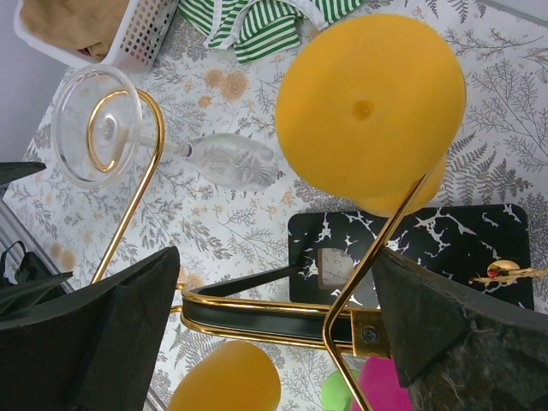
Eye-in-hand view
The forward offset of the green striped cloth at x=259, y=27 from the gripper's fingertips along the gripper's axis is 16.0 in.
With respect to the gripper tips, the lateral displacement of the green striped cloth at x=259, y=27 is 1.0 in to the left.
